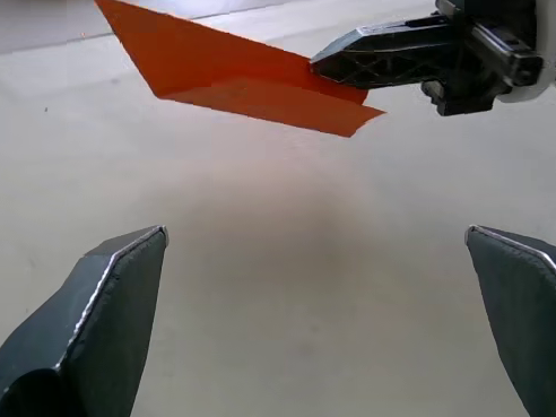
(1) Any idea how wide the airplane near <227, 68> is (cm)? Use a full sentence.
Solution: The airplane near <227, 68> is approximately 3.6 centimeters in width.
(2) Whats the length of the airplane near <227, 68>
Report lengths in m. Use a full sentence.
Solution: The object referred to as the airplane near <227, 68> is roughly 0.129 meters long.
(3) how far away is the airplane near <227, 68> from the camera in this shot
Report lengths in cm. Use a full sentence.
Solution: The distance between the lens and the airplane near <227, 68> is 19.9 centimeters.
